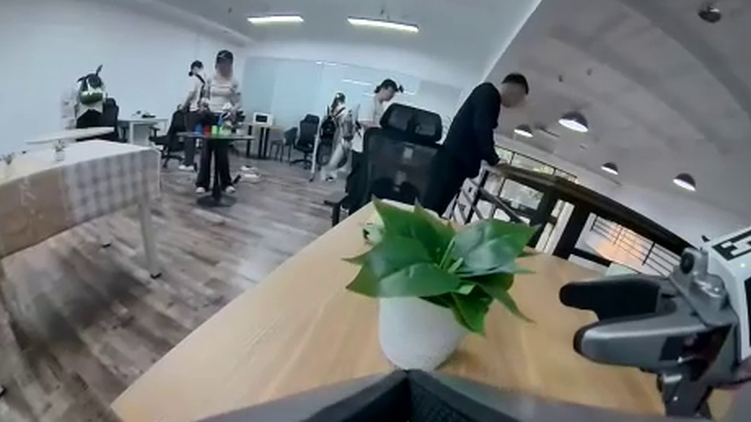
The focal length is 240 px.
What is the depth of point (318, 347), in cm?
23.0
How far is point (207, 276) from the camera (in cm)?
128.4
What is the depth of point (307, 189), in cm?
345.9
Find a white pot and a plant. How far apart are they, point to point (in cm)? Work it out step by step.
White pot: pixel (421, 333), depth ≈ 20.6 cm
Plant: pixel (463, 269), depth ≈ 18.9 cm
Offset in the image plane ≈ 6.5 cm
Depth offset = 20.6 − 18.9 = 1.7 cm
Straight-line distance = √(offset in the image plane² + depth offset²) = √(6.5² + 1.7²) = 6.7 cm
